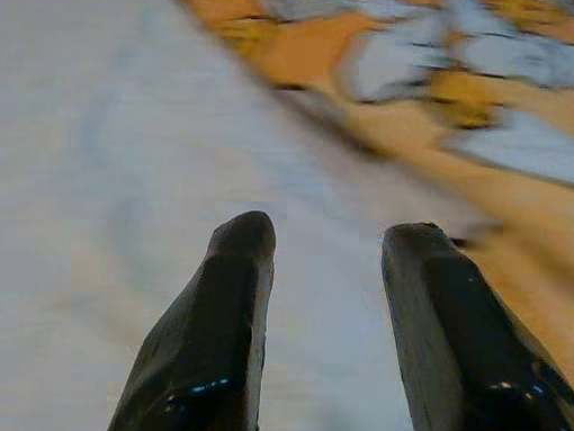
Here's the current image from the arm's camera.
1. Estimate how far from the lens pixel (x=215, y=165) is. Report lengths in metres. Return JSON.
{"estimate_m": 0.372}
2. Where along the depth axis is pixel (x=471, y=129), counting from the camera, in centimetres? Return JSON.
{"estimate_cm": 31.9}
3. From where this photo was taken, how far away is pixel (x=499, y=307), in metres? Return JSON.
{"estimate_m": 0.066}
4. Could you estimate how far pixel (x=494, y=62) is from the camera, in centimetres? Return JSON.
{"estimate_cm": 47.8}
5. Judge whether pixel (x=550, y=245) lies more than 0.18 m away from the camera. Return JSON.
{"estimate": true}
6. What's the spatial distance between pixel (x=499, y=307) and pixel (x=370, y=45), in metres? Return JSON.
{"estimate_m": 0.409}
